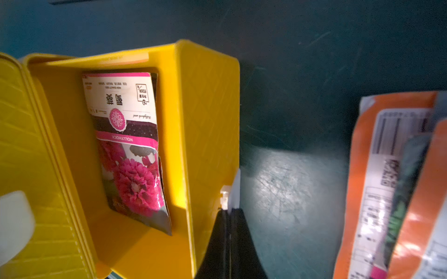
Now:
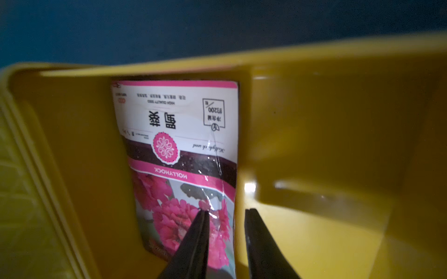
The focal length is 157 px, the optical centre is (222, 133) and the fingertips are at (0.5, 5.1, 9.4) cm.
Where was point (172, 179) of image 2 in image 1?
[123, 143]
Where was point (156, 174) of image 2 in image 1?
[113, 140]
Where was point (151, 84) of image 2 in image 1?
[106, 75]
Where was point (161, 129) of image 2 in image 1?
[114, 106]
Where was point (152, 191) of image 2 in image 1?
[112, 155]
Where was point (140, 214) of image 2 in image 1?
[105, 176]
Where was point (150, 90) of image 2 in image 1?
[106, 79]
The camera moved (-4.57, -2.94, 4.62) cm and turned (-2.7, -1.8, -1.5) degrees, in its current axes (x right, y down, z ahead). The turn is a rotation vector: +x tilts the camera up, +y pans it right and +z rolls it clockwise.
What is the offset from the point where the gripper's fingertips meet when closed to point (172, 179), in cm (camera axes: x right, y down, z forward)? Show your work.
Match in image 1: (123, 143)
Lens distortion: small
Corrected for the turn = (123, 143) rotated by (2.7, 1.8, 1.5) degrees = (130, 133)
Shift in y = 133 - 179 = -46 px
Pixels from centre = 133 - 133 = 0 px
Depth = (focal length * move down - pixels from centre * move ahead) / shift = (157 * (-2.94) - 0 * 4.62) / (-46) = (-461.58 - 0) / (-46) = -461.58 / (-46) = 10.0 cm
Right of the camera: about -3.2 cm
Down from the camera: about 2.7 cm
Offset = (right, down, depth) - fingertips = (-3.2, 2.7, 10.0) - (0.5, 5.1, 9.4) = (-3.7, -2.4, 0.6) cm
Would the fingertips close on that exact spot? no
